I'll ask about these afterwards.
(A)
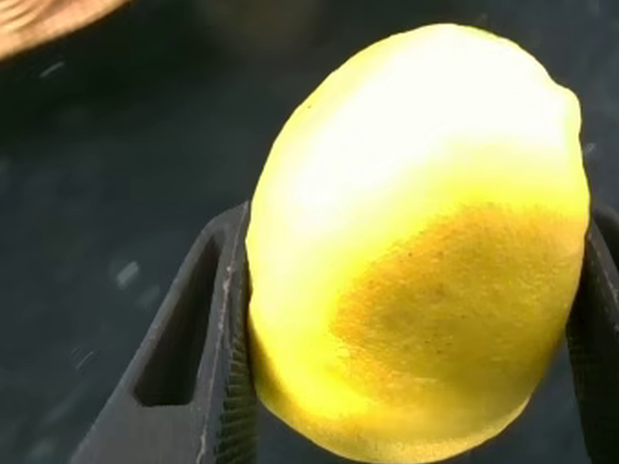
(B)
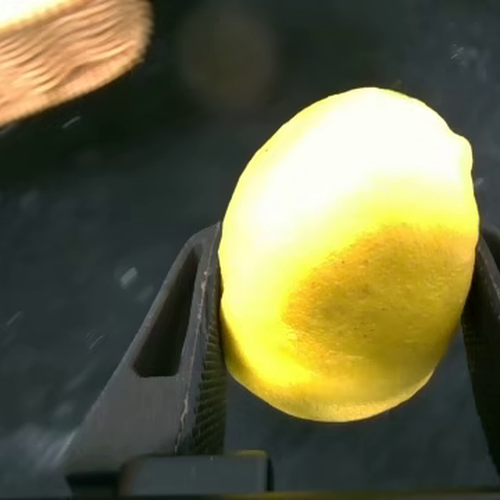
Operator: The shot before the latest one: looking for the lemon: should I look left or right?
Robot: Right.
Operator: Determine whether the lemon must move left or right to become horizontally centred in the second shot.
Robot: Left.
